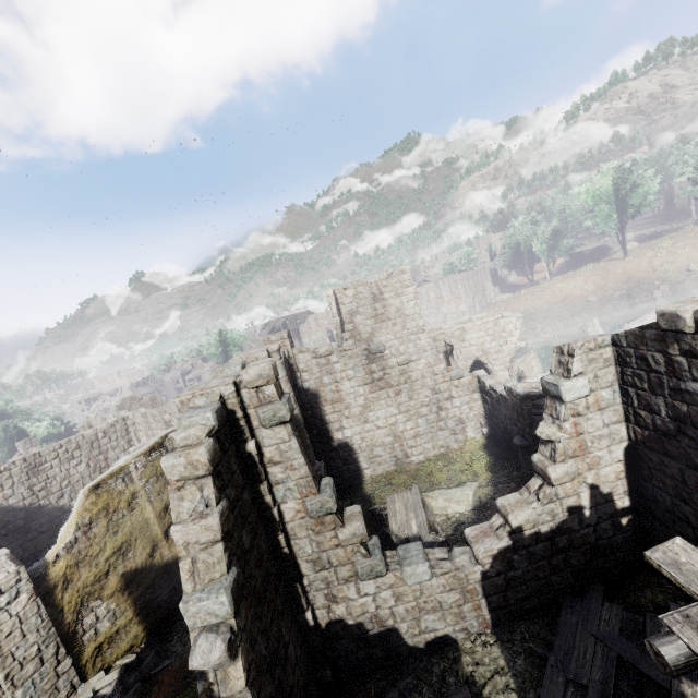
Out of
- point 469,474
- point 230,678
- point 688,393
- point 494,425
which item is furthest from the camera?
point 494,425

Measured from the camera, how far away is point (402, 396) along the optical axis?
57.3 ft

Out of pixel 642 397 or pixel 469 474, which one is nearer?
pixel 642 397

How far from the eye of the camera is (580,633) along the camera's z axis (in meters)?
7.84

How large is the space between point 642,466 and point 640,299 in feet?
140

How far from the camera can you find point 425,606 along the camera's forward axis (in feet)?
28.2

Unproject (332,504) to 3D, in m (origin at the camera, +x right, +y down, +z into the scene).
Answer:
(-0.39, 3.62, 8.12)

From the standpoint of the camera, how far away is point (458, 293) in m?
47.0

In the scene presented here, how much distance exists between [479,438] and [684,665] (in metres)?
16.3

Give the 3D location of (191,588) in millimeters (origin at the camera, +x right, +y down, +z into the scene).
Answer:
(-2429, 3690, 5379)

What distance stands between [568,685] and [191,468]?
862 centimetres

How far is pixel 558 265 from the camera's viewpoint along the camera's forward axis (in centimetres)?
6944

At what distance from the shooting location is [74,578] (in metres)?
10.9

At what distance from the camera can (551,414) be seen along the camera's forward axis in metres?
8.64

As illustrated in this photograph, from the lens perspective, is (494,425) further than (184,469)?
Yes

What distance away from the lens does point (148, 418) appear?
21188 millimetres

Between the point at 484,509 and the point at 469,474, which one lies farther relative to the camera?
the point at 469,474

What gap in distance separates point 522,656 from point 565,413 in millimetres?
5630

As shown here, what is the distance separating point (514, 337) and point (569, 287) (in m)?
33.4

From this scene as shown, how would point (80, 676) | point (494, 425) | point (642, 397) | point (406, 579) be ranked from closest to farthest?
point (642, 397)
point (406, 579)
point (80, 676)
point (494, 425)

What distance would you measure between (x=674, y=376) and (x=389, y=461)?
1304 cm

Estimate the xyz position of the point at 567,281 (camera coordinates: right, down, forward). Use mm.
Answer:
(30447, -9339, 48594)

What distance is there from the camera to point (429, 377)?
17.5 metres
